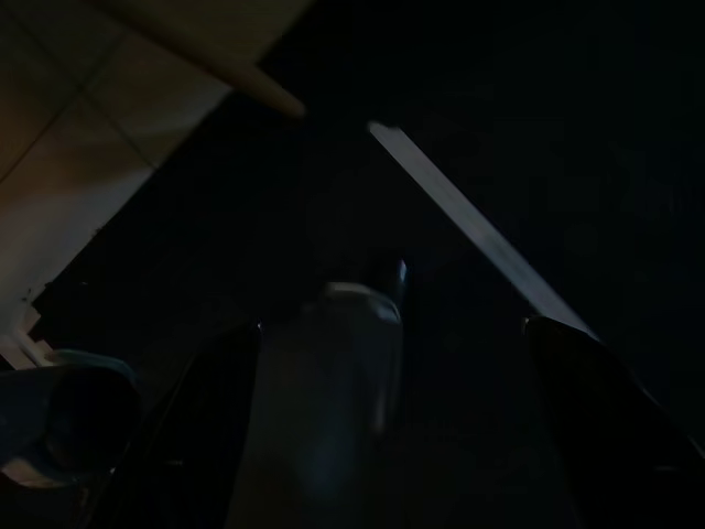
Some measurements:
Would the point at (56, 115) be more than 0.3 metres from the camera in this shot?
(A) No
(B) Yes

(B) Yes

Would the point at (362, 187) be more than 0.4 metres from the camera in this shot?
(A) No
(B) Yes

(B) Yes

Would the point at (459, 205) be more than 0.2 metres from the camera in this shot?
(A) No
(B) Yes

(B) Yes

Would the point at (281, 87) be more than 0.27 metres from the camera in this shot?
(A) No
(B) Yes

(B) Yes

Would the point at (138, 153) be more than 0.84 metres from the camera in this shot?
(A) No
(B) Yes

(A) No

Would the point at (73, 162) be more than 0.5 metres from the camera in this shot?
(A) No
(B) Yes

(B) Yes

